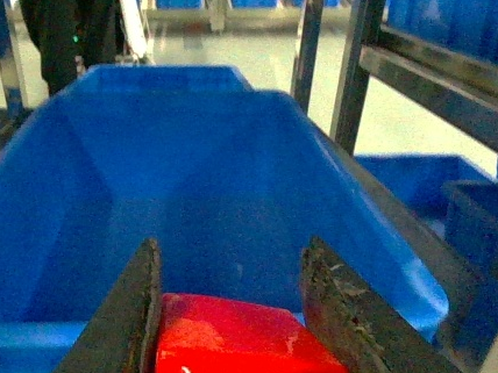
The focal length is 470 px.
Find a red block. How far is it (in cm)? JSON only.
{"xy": [247, 360], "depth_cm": 7.1}
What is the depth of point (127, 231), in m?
0.621
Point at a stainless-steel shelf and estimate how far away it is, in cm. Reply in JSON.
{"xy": [310, 43], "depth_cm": 101.7}
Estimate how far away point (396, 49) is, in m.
0.904
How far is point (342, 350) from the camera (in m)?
0.076
